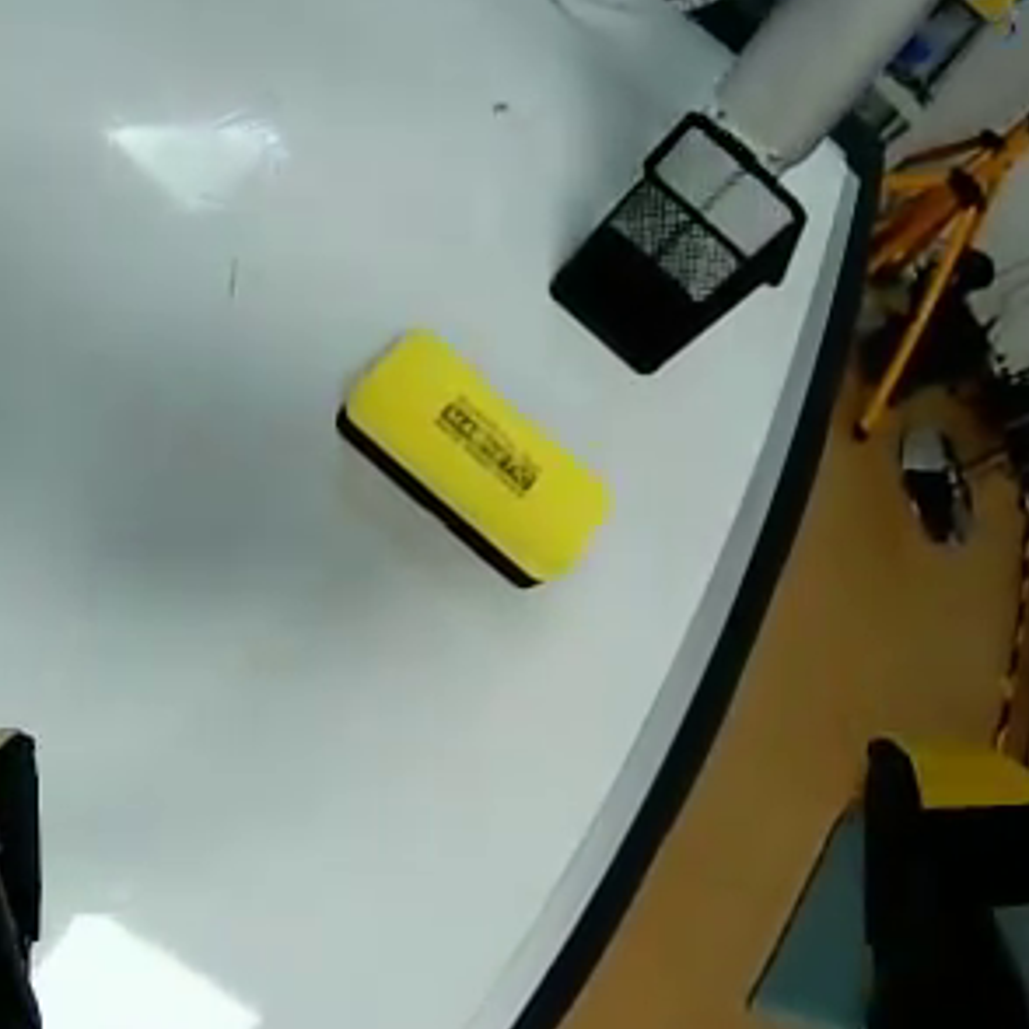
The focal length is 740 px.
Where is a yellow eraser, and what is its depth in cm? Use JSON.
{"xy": [421, 414], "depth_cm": 29.0}
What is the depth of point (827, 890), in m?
1.076
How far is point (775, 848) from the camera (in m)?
1.153
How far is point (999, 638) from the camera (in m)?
1.649
